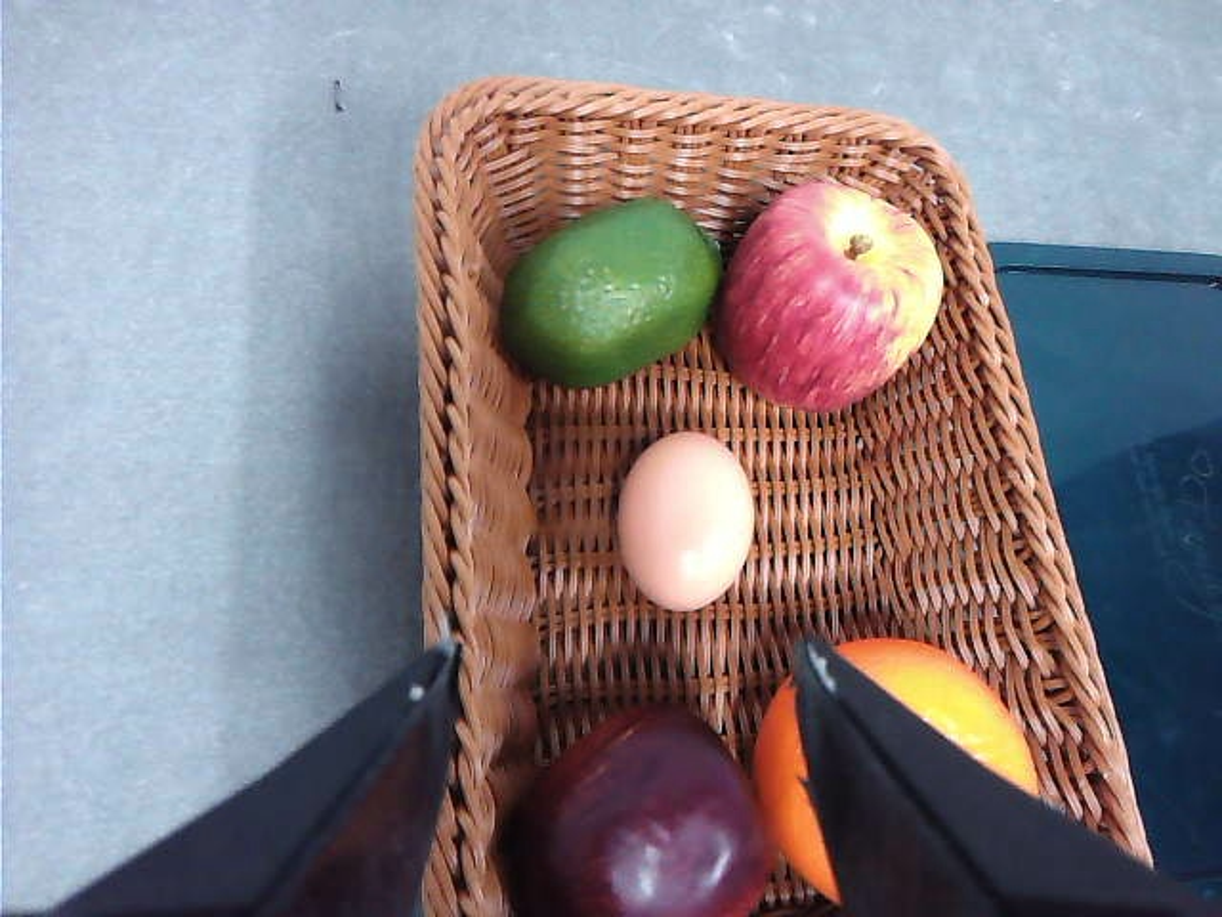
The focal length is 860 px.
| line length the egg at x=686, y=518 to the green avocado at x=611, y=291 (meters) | 0.074 |
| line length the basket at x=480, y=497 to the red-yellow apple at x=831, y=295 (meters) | 0.124 |
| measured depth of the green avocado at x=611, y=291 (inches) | 10.6 |
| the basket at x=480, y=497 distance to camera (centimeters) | 24.7 |
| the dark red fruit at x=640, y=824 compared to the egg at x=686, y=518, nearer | dark red fruit |
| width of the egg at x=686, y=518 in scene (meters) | 0.044 |
